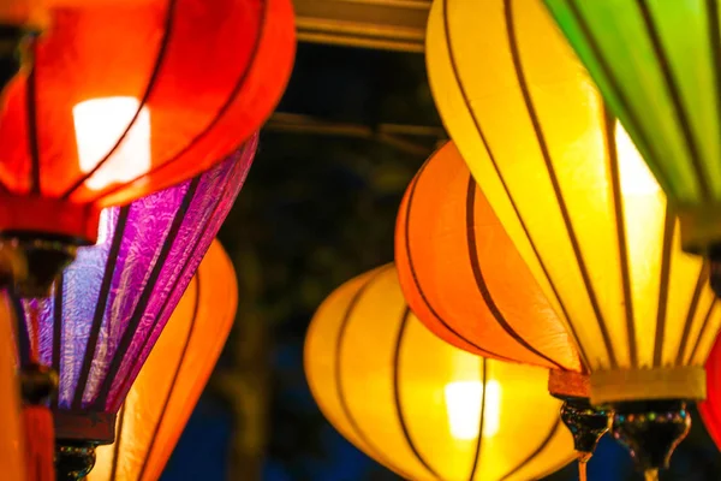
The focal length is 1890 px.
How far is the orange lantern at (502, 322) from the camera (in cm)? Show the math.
Opposite edges: (407, 185), (586, 480)
Real span: about 40.7 cm
Span in the image = sqrt((586 - 407)^2 + (480 - 185)^2) = 345 px
Distance from the camera = focal length * real span / span in the image = 1890 * 40.7 / 345 = 223.0 cm
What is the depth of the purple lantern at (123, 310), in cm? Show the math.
Opposite edges: (251, 137), (76, 480)
Real span: about 41.4 cm
Span in the image = sqrt((251 - 76)^2 + (480 - 137)^2) = 385 px
Distance from the camera = focal length * real span / span in the image = 1890 * 41.4 / 385 = 203.2 cm
